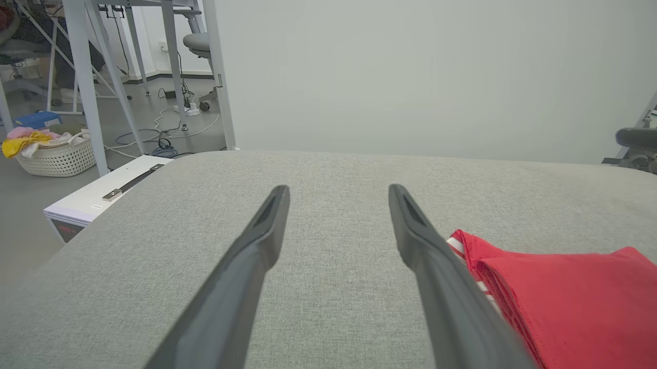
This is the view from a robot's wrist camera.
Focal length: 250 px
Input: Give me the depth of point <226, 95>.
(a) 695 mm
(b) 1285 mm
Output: (a)
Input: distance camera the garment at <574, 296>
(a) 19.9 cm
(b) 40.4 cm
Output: (a)
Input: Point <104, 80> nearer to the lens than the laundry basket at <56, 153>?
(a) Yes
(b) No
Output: (b)
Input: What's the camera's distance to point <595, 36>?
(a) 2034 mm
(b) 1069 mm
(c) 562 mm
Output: (c)
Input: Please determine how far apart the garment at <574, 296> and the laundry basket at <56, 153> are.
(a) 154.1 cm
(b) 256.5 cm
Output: (a)
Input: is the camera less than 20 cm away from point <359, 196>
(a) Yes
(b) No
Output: (b)
